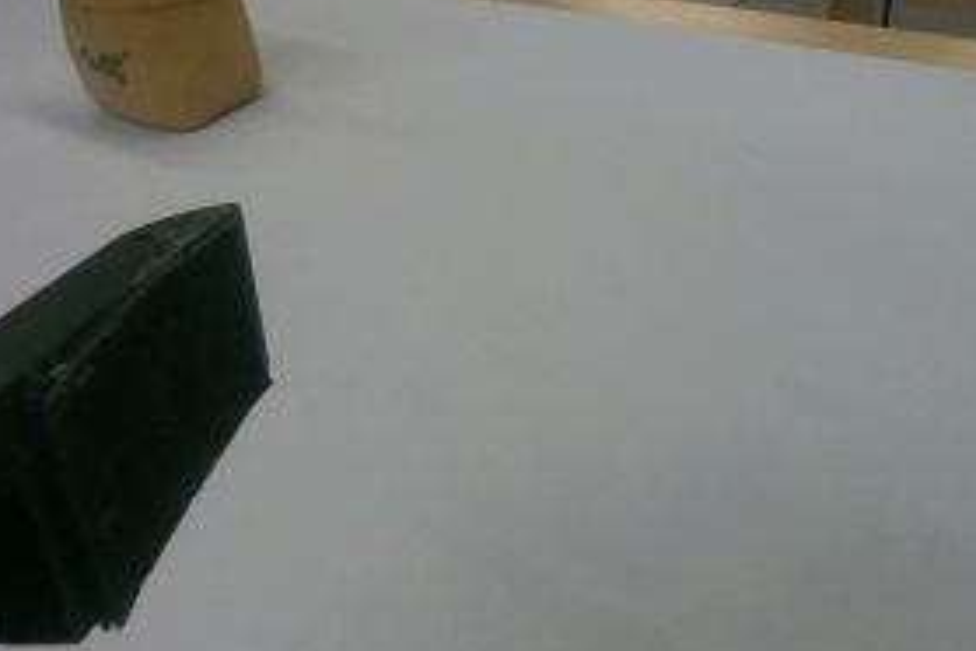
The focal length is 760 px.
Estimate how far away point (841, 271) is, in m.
0.251
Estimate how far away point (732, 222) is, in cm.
27.7
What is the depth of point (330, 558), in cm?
17.4
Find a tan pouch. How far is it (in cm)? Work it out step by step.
Position in the image: (159, 36)
Edges: (72, 49), (240, 1)
Size in pixels = sqrt((240 - 72)^2 + (49 - 1)^2) = 175 px
Physical size: about 7.7 cm
Depth = focal length * physical size / size in pixels = 760 * 7.7 / 175 = 33.4 cm
